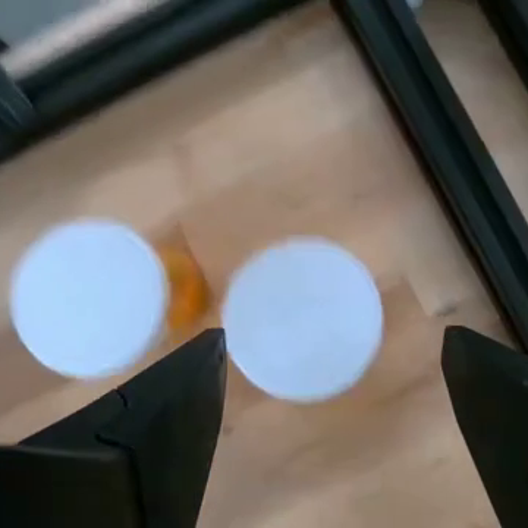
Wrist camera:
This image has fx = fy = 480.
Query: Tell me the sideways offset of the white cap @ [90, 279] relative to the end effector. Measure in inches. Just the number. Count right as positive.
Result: -2.8
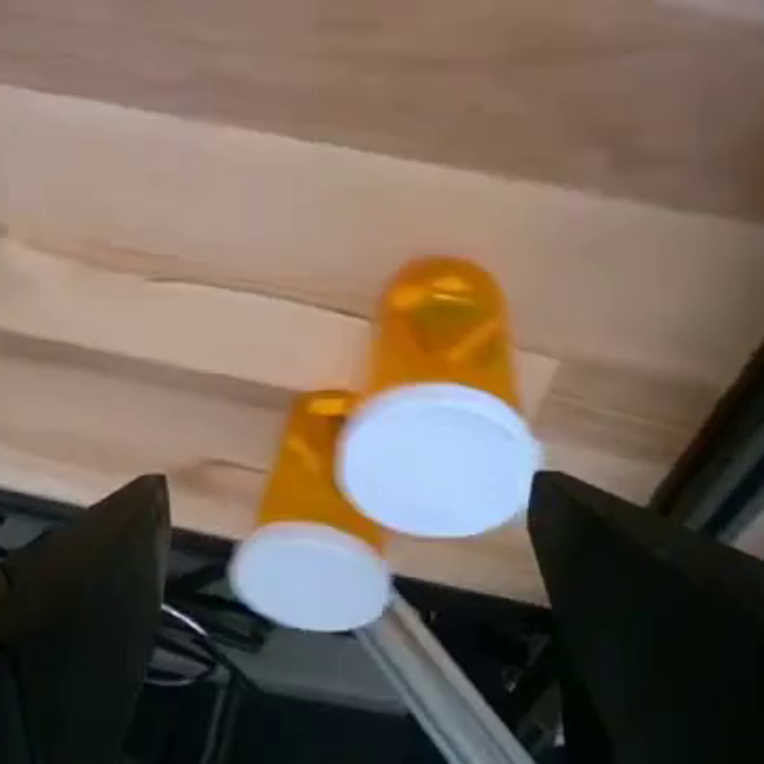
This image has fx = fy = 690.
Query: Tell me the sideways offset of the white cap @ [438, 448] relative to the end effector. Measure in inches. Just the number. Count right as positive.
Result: 0.9
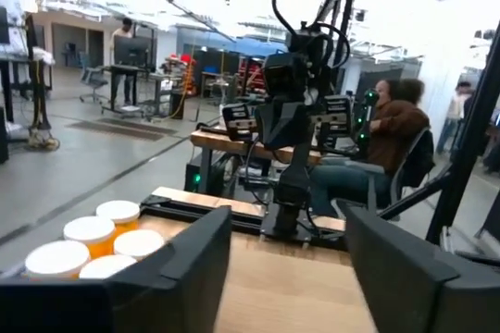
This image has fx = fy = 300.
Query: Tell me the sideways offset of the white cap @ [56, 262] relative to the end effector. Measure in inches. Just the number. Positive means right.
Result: -7.3
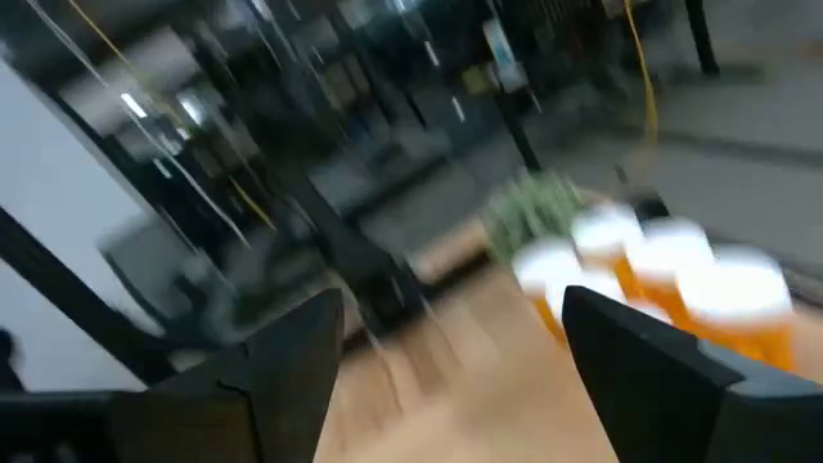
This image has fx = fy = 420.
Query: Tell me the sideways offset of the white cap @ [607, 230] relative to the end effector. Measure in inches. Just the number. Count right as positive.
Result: 5.0
